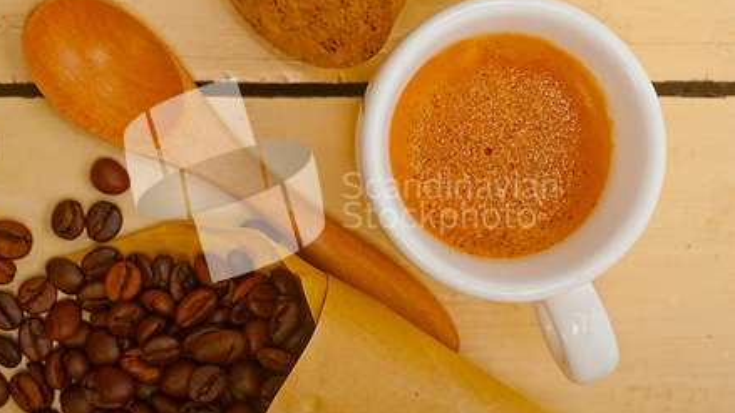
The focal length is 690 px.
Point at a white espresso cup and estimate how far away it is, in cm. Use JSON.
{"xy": [605, 221], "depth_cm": 13.4}
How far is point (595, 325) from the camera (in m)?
0.133
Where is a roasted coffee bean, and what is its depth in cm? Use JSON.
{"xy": [221, 346], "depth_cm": 15.7}
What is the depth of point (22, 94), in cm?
16.5
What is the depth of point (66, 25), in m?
0.156
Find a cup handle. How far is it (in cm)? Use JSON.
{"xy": [578, 333], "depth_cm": 13.3}
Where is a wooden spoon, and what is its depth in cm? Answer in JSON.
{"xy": [144, 77], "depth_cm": 15.9}
